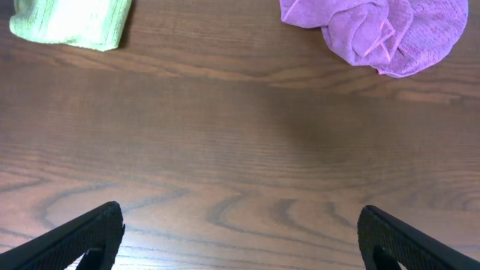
**Robot: what's my move to the purple cloth at [395, 36] in my own frame, on all axes?
A. 0.260 m right, then 0.053 m up, then 0.363 m forward
B. 0.260 m left, then 0.053 m down, then 0.363 m forward
C. 0.260 m right, then 0.053 m down, then 0.363 m forward
D. 0.260 m left, then 0.053 m up, then 0.363 m forward**
A. 0.260 m right, then 0.053 m up, then 0.363 m forward

**How far off is the green cloth at [82, 23] from the fingertips in each gripper direction?
A. 0.240 m left, then 0.072 m up, then 0.333 m forward
B. 0.240 m right, then 0.072 m down, then 0.333 m forward
C. 0.240 m left, then 0.072 m down, then 0.333 m forward
D. 0.240 m right, then 0.072 m up, then 0.333 m forward**
A. 0.240 m left, then 0.072 m up, then 0.333 m forward

